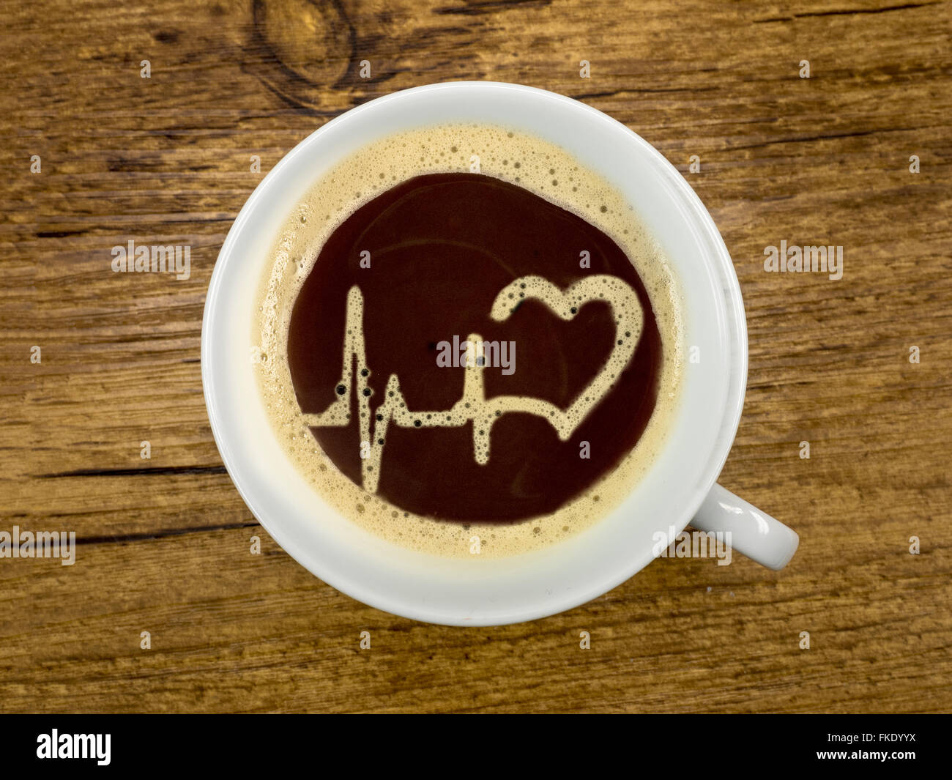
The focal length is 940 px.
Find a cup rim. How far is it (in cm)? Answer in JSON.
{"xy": [730, 321], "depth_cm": 16.7}
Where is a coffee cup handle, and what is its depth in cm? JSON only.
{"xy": [748, 529], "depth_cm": 16.6}
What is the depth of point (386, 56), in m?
0.19
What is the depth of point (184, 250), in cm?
19.4
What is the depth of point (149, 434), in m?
0.20
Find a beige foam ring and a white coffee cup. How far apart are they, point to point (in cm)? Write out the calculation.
Beige foam ring: at (514, 170), depth: about 17.4 cm
White coffee cup: at (602, 539), depth: about 17.6 cm
Gap in the image plane: about 7.1 cm
Depth gap = 17.6 - 17.4 = 0.2 cm
Straight-line distance = sqrt(gap in the image plane^2 + depth gap^2) = sqrt(7.1^2 + 0.2^2) = 7.1 cm
